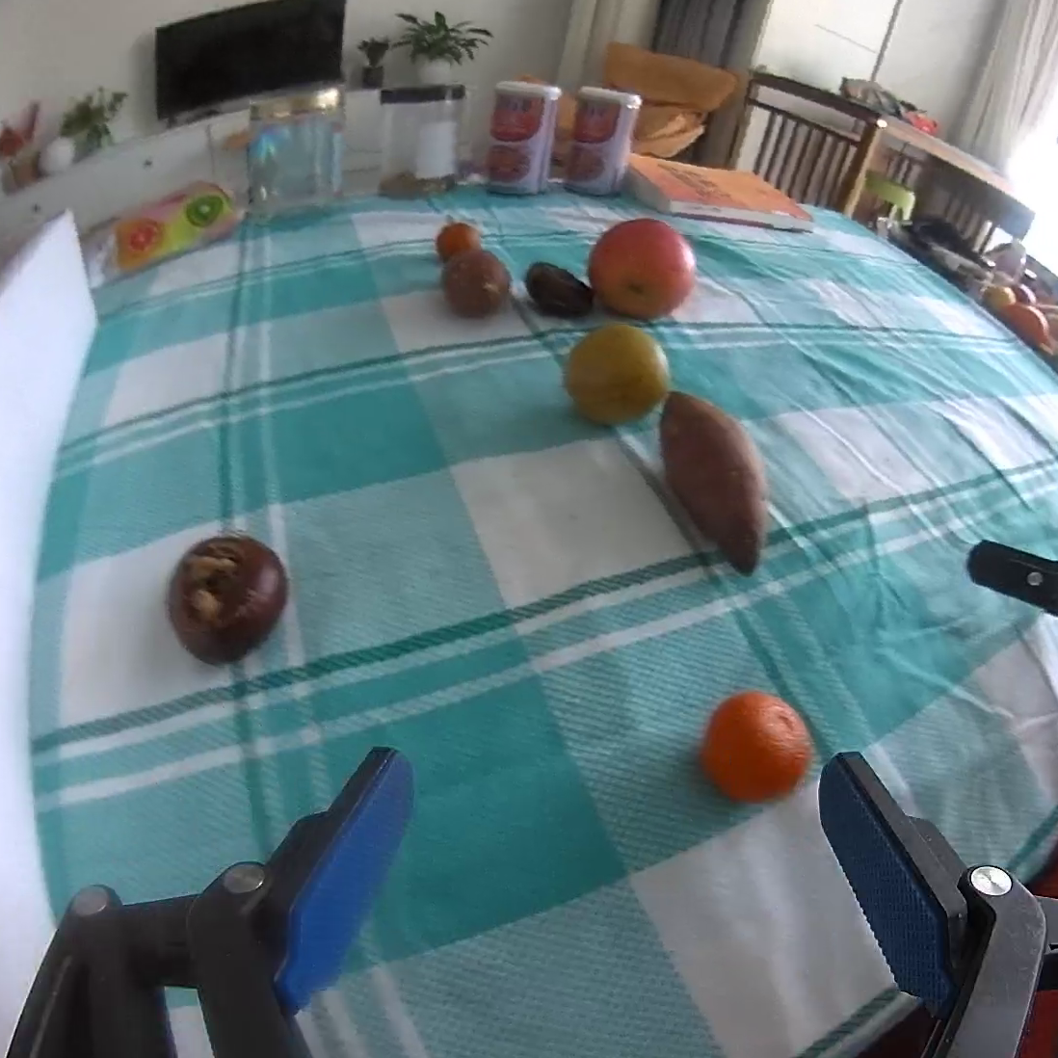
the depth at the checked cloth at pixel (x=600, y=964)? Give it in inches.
~5.6 inches

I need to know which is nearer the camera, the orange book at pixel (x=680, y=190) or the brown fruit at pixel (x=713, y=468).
the brown fruit

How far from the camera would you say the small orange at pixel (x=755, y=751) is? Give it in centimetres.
~16.5 centimetres

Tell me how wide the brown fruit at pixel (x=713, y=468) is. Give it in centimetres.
~3.8 centimetres

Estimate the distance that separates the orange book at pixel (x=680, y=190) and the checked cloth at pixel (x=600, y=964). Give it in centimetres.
~65.1 centimetres

